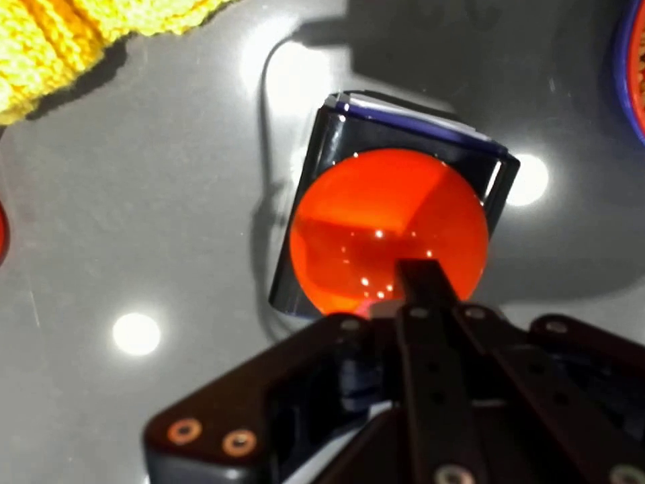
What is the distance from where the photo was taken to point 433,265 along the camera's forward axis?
16.0cm

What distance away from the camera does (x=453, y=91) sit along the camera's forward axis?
0.929 ft

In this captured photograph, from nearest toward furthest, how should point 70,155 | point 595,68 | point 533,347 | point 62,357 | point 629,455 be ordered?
1. point 629,455
2. point 533,347
3. point 595,68
4. point 70,155
5. point 62,357

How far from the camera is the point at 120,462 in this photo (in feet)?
0.258

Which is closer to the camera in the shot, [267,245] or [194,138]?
[194,138]

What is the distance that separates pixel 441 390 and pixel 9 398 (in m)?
0.406

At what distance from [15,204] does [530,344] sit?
33.2 cm

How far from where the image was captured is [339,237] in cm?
17.9

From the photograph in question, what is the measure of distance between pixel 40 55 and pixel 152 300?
169mm

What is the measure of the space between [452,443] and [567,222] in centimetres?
27.3

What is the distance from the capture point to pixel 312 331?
0.117 meters

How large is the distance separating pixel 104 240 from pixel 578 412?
31.3 cm

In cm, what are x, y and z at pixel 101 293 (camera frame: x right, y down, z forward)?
(-15.4, 3.6, 34.6)

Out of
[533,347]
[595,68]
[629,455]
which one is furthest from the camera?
[595,68]

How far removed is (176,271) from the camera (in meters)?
0.336

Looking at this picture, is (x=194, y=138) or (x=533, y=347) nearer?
(x=533, y=347)

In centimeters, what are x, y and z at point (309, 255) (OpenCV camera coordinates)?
(-0.5, 0.5, 18.4)

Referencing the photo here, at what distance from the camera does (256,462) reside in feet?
0.281

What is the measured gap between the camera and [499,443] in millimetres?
85

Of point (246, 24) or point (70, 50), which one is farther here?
point (246, 24)

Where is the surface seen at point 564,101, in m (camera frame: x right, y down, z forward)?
(0.140, -0.081, 0.282)

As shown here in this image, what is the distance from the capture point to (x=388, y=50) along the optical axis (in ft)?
0.911
